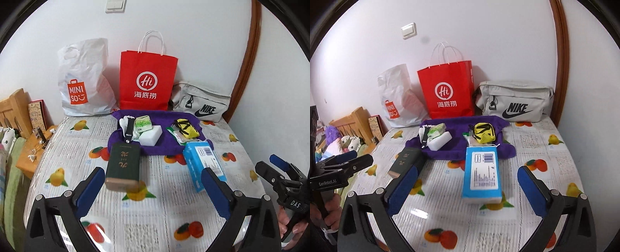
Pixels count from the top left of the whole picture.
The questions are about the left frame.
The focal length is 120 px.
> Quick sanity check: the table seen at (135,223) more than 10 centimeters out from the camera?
yes
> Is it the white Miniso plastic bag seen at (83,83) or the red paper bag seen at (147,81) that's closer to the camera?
The white Miniso plastic bag is closer to the camera.
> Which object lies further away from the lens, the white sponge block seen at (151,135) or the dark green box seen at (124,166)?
The white sponge block is the more distant one.
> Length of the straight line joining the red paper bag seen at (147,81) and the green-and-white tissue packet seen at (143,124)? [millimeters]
approx 191 millimeters
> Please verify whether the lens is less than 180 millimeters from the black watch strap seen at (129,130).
no
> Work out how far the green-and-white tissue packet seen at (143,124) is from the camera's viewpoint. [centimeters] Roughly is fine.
The depth is 40 centimeters.
